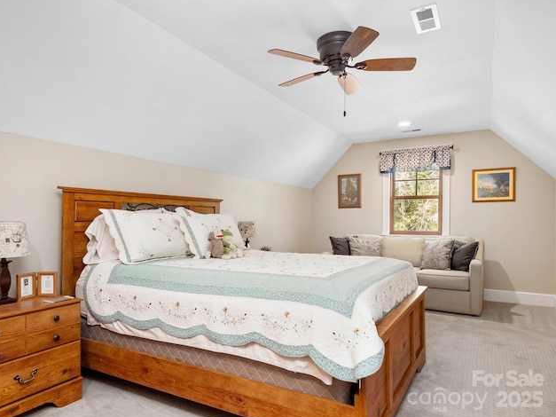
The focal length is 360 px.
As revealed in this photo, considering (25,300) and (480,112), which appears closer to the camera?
(25,300)

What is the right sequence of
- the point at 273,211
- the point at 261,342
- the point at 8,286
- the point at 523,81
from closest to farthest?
the point at 261,342
the point at 8,286
the point at 523,81
the point at 273,211

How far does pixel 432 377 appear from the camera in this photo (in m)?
2.71

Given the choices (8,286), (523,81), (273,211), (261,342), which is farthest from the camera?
(273,211)

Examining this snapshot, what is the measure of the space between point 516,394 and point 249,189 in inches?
147

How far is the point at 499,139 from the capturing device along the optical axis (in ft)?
17.0

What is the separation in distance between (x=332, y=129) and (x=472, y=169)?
7.23 ft

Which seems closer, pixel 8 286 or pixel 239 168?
pixel 8 286

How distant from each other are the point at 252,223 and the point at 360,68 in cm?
272

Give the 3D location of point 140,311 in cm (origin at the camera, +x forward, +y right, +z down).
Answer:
(231, -89, 67)

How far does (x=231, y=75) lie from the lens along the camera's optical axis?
3.38 metres

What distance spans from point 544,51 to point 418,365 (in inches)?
91.7

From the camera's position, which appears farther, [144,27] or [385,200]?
[385,200]

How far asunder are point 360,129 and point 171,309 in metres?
4.14

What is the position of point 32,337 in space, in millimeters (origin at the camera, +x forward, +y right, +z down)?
(2130, -1466, 770)

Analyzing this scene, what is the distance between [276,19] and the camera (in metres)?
2.43

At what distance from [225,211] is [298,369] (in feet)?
10.0

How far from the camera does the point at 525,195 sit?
501cm

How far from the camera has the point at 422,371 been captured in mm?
2818

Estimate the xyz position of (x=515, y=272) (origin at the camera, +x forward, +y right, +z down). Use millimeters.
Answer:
(5062, 3398, 920)

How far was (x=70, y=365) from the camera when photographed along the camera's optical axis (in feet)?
7.63

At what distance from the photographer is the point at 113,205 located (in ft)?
10.3

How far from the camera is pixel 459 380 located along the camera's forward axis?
2.66 meters
